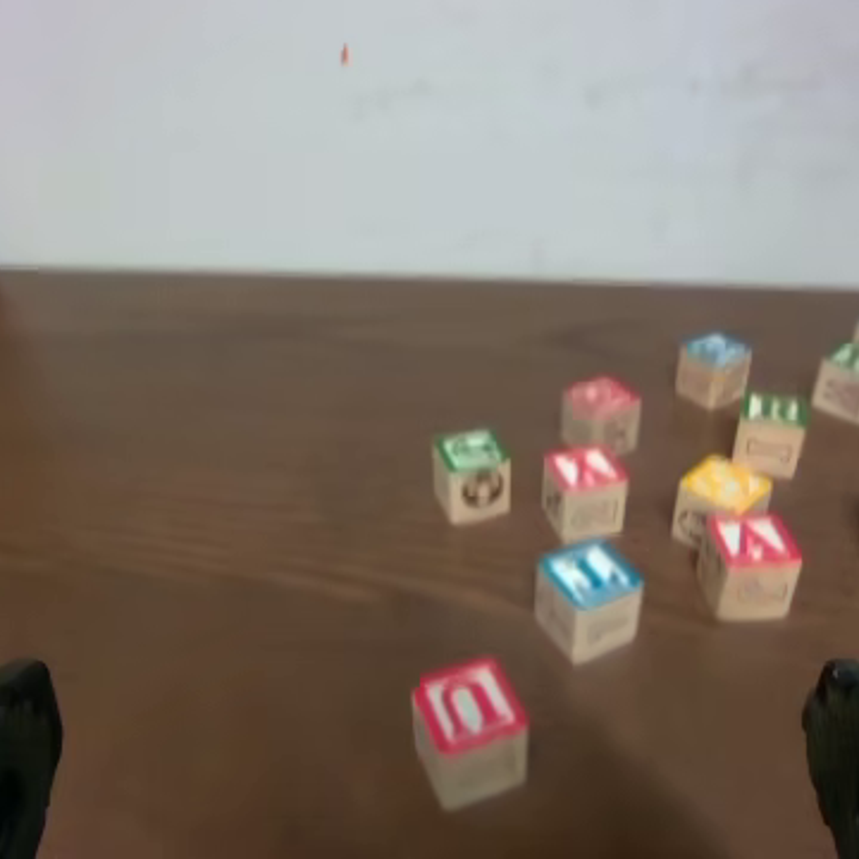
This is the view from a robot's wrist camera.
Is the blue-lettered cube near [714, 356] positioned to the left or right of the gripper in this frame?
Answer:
right
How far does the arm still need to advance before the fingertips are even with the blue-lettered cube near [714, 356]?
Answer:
33.3 cm
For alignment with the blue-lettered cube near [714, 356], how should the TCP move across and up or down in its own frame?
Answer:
right 16.0 cm; down 8.0 cm
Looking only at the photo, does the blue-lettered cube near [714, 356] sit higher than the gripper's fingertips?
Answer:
yes
